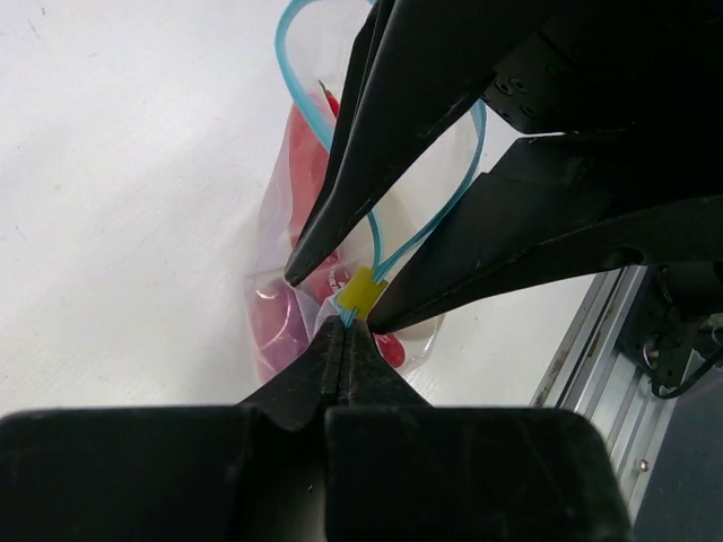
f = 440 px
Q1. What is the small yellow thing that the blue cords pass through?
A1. It looks like a slider or stopper on the bag's drawstring.

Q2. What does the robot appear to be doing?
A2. It seems to be gripping or working the drawstring closure of a clear bag.

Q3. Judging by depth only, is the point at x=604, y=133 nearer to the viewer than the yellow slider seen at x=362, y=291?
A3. Yes

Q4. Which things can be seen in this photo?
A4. Black gripper fingers, a clear bag with red and purple items, blue cord, a yellow piece, a white surface, a metal rail

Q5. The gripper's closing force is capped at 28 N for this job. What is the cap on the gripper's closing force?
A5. 28 N

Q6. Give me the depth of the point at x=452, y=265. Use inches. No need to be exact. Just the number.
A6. 5

